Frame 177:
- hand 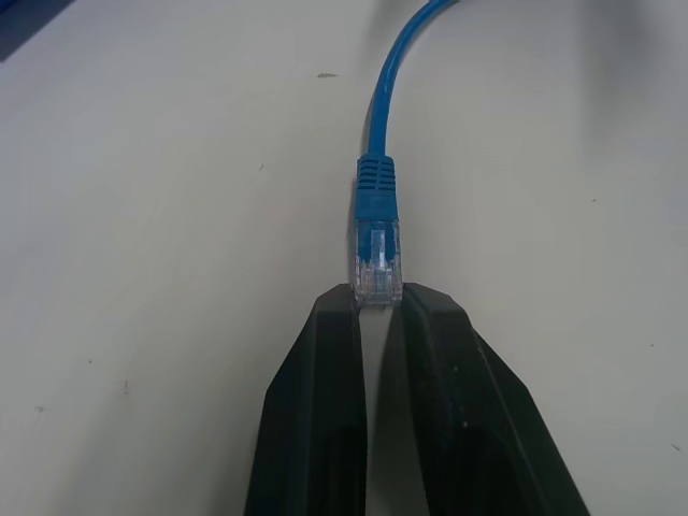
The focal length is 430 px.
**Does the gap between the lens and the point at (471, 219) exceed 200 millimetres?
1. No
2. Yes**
1

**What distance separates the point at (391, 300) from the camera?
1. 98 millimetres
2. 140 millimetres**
1

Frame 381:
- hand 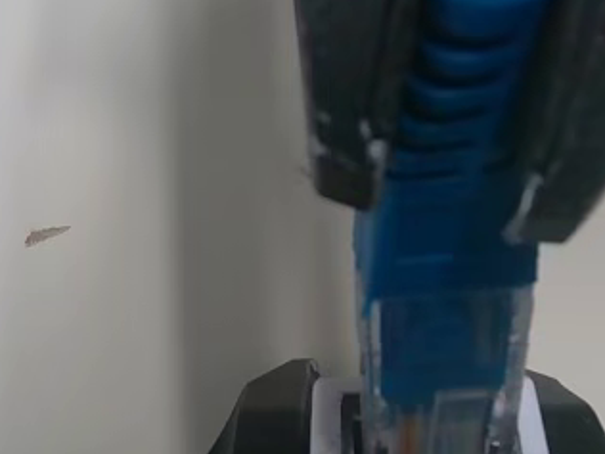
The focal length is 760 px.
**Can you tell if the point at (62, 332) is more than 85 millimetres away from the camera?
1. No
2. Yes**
2

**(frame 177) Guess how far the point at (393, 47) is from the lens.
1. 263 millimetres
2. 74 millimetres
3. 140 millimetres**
3

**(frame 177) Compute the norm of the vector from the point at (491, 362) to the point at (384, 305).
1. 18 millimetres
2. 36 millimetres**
2

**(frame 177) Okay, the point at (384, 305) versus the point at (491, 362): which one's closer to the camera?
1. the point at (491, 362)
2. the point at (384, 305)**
1

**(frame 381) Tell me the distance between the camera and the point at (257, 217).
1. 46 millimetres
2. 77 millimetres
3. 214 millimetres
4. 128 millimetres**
4

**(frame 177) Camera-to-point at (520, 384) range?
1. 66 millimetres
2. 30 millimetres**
1

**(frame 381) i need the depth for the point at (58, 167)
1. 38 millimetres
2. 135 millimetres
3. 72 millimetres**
2

